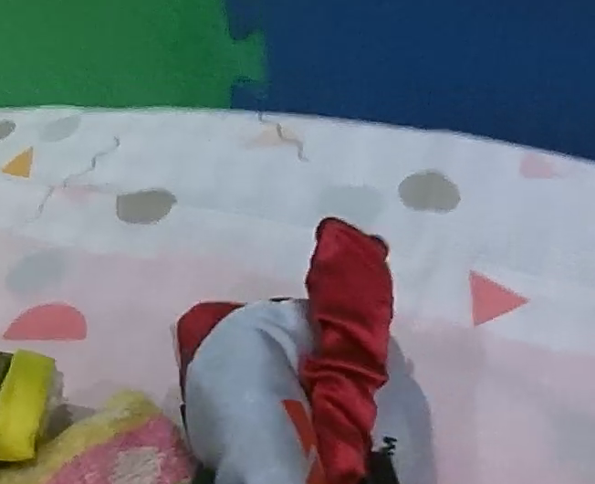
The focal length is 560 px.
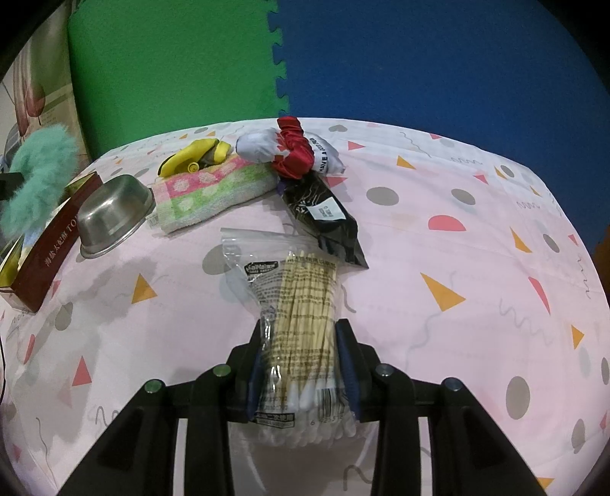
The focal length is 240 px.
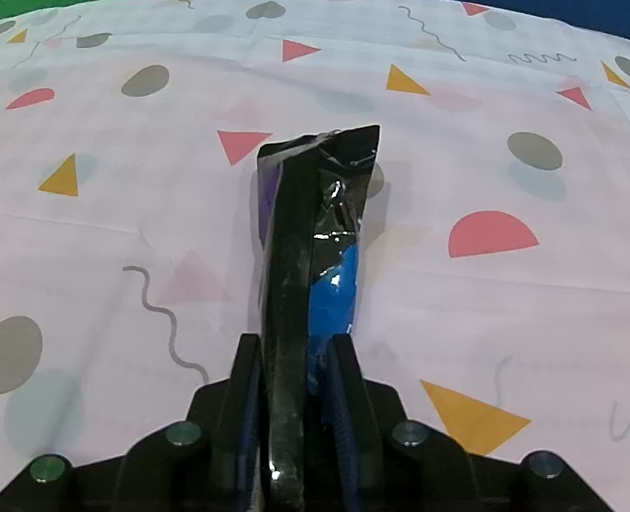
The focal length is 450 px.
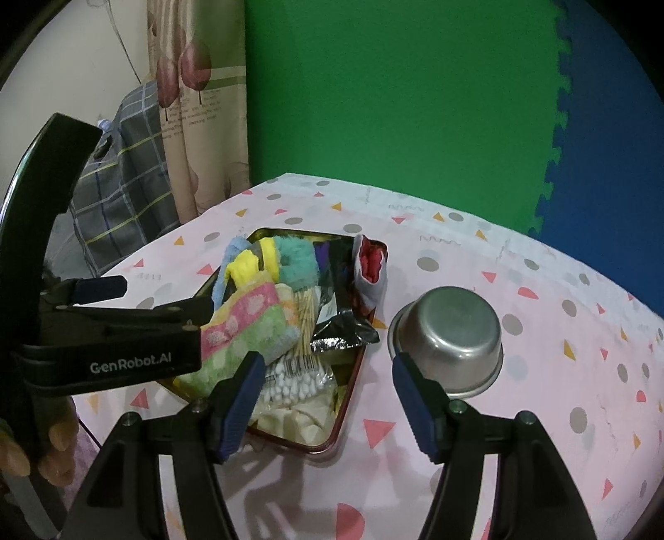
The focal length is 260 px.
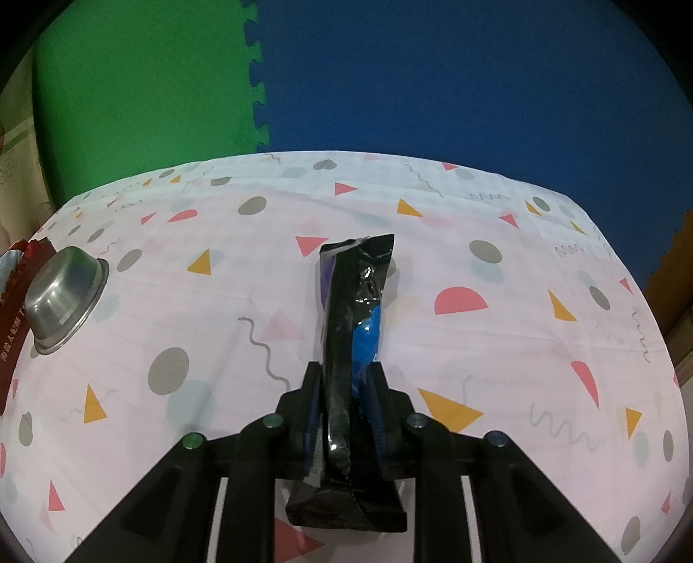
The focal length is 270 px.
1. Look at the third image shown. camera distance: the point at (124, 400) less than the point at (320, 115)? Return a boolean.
true
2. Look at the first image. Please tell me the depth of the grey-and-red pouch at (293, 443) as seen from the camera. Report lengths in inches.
about 3.9 inches
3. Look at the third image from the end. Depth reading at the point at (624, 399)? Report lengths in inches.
about 4.8 inches
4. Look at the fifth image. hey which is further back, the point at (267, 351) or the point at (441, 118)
the point at (441, 118)
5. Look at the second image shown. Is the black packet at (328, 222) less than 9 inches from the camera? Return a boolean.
true
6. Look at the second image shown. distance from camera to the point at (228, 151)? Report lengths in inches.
about 8.6 inches
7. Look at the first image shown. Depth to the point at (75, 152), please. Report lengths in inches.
about 12.4 inches
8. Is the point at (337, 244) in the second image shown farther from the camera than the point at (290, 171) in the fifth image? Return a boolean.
false
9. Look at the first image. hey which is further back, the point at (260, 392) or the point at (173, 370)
the point at (173, 370)
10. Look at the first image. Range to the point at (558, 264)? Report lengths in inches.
about 9.1 inches
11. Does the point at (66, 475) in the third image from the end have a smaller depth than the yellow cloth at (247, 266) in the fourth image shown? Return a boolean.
true
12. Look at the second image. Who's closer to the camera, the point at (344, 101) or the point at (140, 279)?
the point at (140, 279)
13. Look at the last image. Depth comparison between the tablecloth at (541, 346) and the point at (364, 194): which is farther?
the point at (364, 194)
